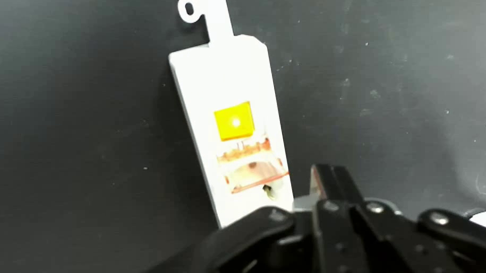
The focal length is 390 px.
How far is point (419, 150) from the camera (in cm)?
32.2
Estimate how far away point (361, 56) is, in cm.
27.1
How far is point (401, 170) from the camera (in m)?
0.324
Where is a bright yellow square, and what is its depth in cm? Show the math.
Location: (234, 121)
Endpoints: (217, 126), (251, 118)
Size in pixels = sqrt((251 - 217)**2 + (126 - 118)**2) = 35 px
True size ~ 2.1 cm
Depth = focal length * true size / size in pixels = 390 * 2.1 / 35 = 23.4 cm
